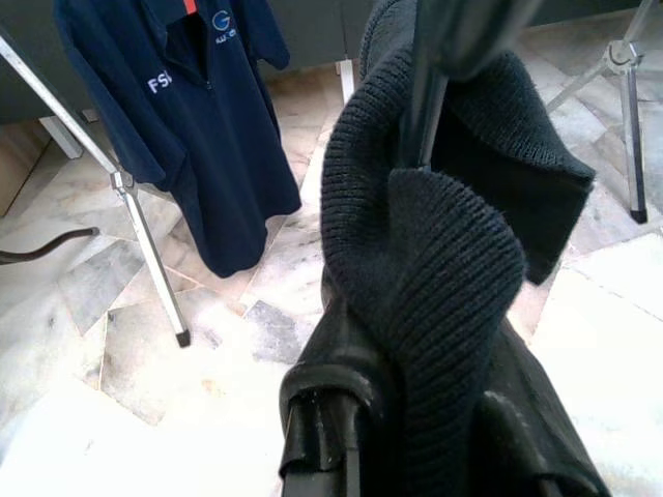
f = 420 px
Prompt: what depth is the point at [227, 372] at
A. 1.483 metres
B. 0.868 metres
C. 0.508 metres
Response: B

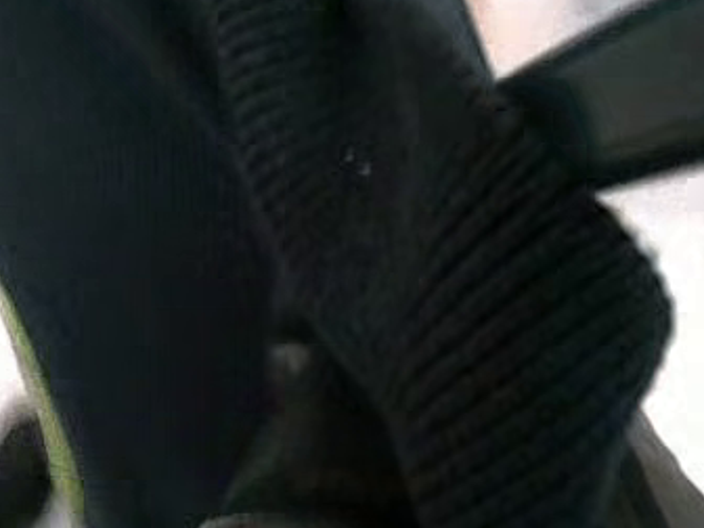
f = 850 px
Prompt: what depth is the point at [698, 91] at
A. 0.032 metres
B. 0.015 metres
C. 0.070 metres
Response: C

